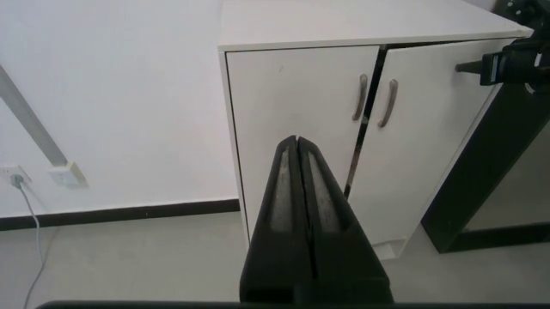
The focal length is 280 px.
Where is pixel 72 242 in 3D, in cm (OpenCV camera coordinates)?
(-72.9, 31.2, 102.5)

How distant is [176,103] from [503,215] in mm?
1034

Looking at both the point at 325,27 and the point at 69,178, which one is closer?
the point at 325,27

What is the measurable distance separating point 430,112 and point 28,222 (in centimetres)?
135.6

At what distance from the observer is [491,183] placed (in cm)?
74.7

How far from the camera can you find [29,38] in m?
0.647

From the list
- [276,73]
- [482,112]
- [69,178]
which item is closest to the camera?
[276,73]

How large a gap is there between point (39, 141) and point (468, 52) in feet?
3.476

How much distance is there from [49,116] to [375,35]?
0.848 meters

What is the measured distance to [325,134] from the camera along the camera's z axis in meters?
0.554

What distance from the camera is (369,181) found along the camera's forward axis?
2.209ft

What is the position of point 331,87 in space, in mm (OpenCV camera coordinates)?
(99, -120, 485)

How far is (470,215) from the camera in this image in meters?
0.828

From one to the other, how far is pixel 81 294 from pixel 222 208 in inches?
20.08

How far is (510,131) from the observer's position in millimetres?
680

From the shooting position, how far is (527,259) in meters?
0.999

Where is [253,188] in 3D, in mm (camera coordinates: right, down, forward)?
(-45, 70, 629)

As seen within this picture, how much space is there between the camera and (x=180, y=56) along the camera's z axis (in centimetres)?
70.2

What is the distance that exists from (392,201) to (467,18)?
0.436 m

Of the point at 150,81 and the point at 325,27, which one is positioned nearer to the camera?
the point at 325,27

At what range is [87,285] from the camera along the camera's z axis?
0.924 m

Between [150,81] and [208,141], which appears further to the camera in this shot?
[208,141]

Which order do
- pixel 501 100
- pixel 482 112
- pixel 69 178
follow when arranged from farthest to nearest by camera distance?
pixel 69 178
pixel 501 100
pixel 482 112
